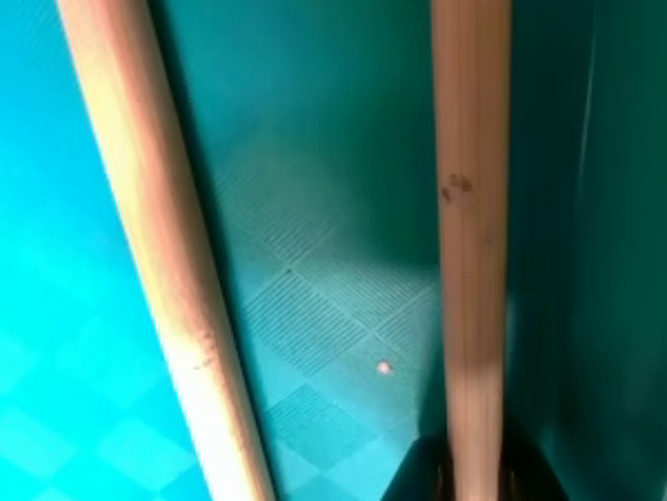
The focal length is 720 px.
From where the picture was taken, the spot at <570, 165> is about 69 millimeters away.
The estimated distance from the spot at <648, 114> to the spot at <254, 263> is 47 millimeters.
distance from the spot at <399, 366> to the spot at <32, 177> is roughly 48 millimeters
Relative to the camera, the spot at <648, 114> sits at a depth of 64 millimeters.
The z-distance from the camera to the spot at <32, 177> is 90 millimeters.
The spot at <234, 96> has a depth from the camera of 77 millimeters.
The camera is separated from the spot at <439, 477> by 83 millimeters.
